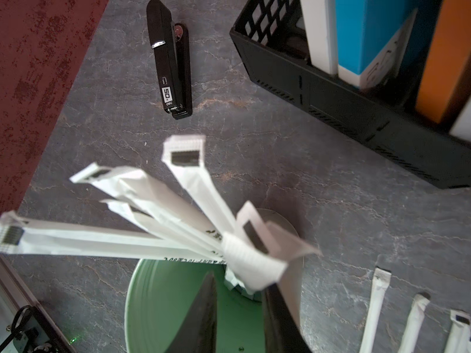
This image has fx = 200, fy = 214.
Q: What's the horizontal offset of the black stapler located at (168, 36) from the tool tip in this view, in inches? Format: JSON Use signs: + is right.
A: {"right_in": -4.1}
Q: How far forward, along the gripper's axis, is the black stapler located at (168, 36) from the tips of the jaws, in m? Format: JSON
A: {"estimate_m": 0.269}
